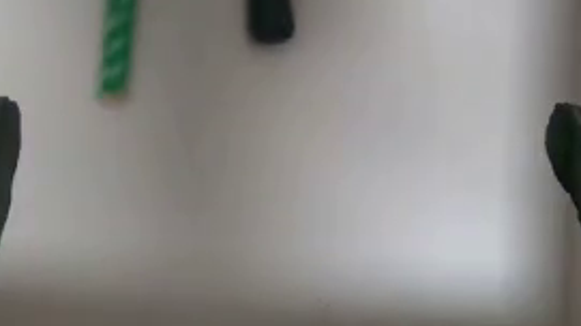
The 3D distance between point (x=187, y=217) and point (x=108, y=131) comes to 2.2 inches.
Seen from the camera, point (x=106, y=215) lies at a depth of 13.0 inches.
The picture puts point (x=187, y=217) at a depth of 13.1 inches.
Point (x=116, y=63) has a depth from the camera of 12.9 inches.
